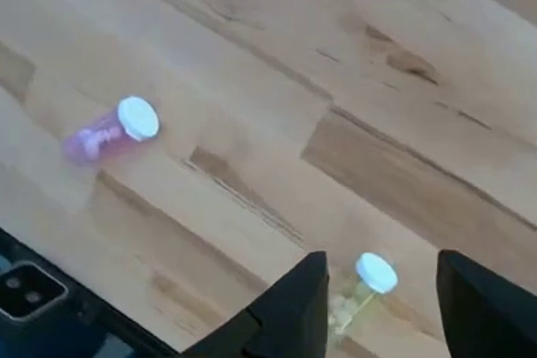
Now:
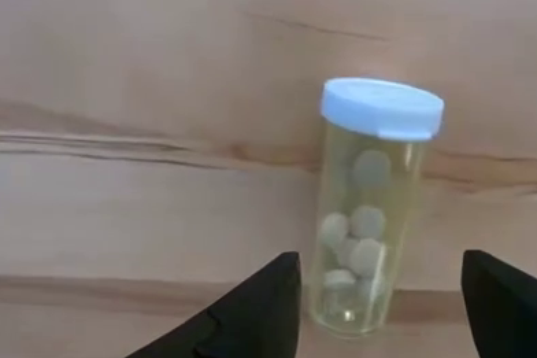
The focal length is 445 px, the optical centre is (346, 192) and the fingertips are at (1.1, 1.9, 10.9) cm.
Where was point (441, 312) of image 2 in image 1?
[359, 355]
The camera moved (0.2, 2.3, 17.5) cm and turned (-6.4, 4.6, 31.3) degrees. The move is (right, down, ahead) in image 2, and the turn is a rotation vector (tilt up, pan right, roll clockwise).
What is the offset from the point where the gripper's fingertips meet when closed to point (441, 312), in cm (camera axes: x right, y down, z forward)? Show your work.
In image 1: (359, 355)
Lens distortion: small
Without the rotation = (359, 355) rotated by (6.4, -4.6, -31.3) degrees = (392, 282)
Parallax in x = 392 − 441 = -49 px
Pixels from centre = 392 − 346 = 46 px
Depth = (focal length × move right − pixels from centre × move ahead) / parallax = (445 × 0.2 − 46 × 17.5) / (-49) = (89 − 805) / (-49) = -716 / (-49) = 14.6 cm
Right of the camera = (x − centre x) × depth / focal length = (441 − 346) × 14.6 / 445 = 3.1 cm
Down from the camera = (y − centre y) × depth / focal length = (312 − 192) × 14.6 / 445 = 3.9 cm
From the fingertips = (right, down, depth) − fingertips = (3.1, 3.9, 14.6) − (1.1, 1.9, 10.9) = (2.0, 2.0, 3.7) cm
Is that point where the fingertips would close? no
